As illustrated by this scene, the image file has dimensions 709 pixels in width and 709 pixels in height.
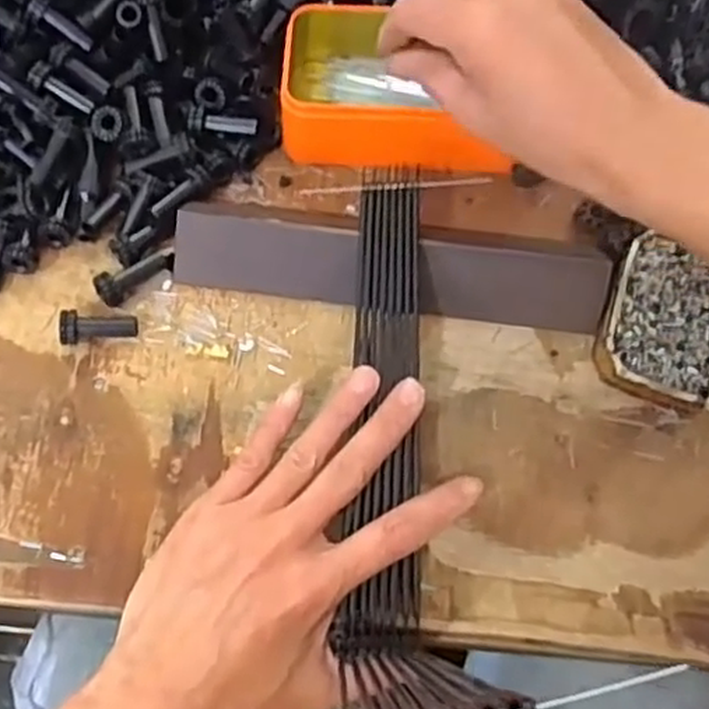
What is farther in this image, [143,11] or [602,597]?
[143,11]

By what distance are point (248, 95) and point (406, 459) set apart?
0.706 feet

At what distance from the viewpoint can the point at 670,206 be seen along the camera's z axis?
32.5 cm

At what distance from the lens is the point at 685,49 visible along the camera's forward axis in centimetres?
44.8

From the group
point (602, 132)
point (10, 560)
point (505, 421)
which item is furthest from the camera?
point (505, 421)

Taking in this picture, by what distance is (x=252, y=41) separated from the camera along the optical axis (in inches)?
17.14

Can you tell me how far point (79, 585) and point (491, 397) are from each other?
0.21 m

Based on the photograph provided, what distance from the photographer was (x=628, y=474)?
400 millimetres

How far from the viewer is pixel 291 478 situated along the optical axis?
36.3 centimetres

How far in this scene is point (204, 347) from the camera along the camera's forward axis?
0.41m

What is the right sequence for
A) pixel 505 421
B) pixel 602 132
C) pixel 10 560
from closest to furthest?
pixel 602 132, pixel 10 560, pixel 505 421

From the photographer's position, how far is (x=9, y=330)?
1.339ft

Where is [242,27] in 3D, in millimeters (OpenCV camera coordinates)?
(-61, -179, 430)

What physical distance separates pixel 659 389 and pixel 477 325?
0.296 feet

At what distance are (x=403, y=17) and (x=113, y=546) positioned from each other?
273 millimetres

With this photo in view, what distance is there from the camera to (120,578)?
366mm

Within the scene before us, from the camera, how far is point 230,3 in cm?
42.6

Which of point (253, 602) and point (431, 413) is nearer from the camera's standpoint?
point (253, 602)

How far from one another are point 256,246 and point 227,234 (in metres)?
0.02

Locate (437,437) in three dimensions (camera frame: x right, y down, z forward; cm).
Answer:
(3.9, 4.0, 40.3)

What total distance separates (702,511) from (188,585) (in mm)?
239

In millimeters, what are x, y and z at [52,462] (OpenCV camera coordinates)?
(-146, 52, 385)

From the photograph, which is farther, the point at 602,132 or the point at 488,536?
the point at 488,536
